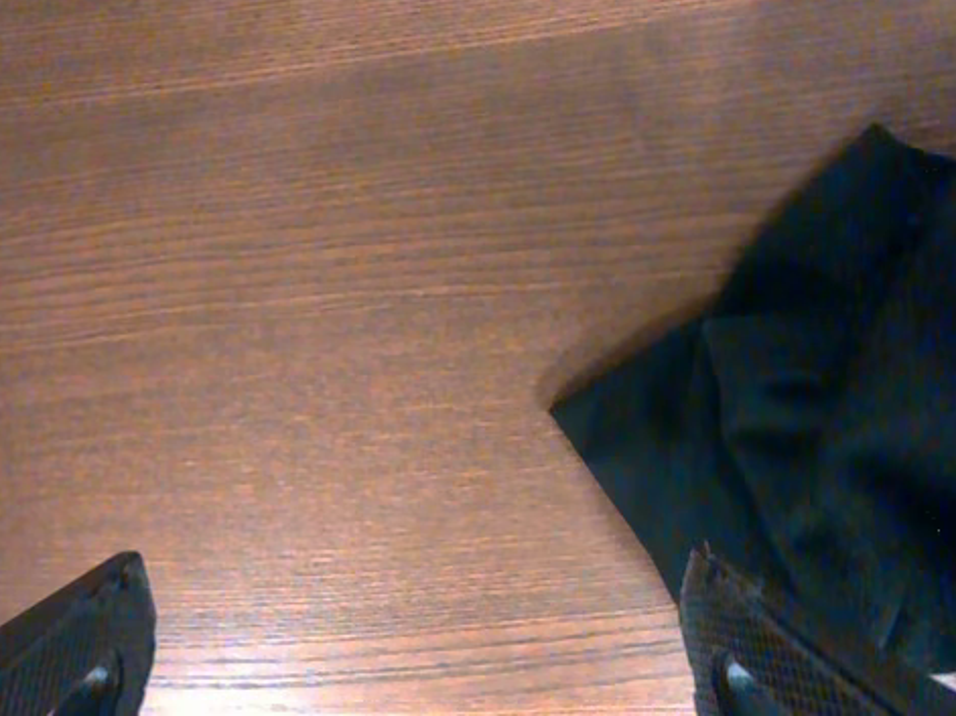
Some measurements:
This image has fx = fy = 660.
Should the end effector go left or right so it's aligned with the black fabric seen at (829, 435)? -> Right.
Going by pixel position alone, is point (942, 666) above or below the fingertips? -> Below.
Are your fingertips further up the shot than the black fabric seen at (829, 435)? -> No.
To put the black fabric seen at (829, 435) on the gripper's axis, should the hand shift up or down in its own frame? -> Down.
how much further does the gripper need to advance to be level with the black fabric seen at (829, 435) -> 0.154 metres.
